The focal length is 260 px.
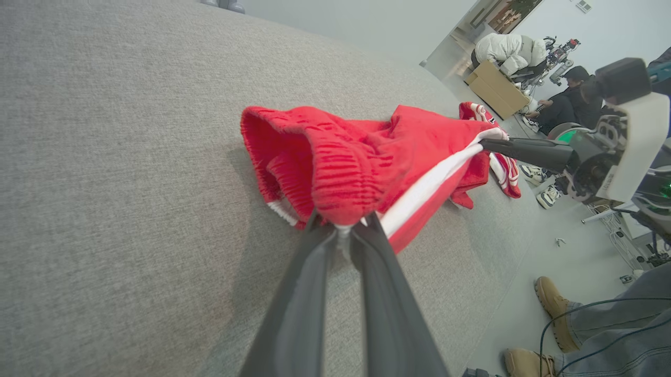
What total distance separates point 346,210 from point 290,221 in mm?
107

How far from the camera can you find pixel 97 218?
0.400 ft

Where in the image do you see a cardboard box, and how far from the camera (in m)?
(495, 86), 2.486 m

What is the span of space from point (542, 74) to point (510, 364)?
3.341 m

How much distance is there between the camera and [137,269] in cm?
12.0

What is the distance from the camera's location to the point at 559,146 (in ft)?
0.784

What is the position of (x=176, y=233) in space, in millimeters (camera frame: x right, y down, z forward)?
(-90, 31, 138)

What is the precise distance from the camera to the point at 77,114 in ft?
0.467

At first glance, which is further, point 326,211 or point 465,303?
point 465,303

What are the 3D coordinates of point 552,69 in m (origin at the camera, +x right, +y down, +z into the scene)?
(2.527, -1.293, 2.930)

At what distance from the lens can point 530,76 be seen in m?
2.772

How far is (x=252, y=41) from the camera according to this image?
0.939ft

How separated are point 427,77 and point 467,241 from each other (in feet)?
1.425

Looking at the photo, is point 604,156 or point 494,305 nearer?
point 604,156

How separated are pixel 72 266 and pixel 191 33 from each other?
0.226m

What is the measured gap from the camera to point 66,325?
9.7 cm

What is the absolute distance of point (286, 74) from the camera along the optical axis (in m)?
0.277

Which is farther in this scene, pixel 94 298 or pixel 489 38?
pixel 489 38
